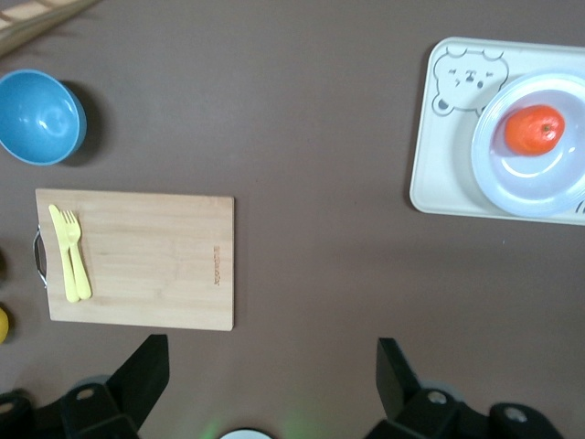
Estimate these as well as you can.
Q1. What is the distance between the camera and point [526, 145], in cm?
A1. 52 cm

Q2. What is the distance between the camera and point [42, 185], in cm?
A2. 59 cm

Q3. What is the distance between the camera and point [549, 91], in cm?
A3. 55 cm

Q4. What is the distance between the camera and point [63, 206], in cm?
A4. 59 cm

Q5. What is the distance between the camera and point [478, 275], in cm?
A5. 61 cm

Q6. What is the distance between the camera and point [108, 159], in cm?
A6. 58 cm

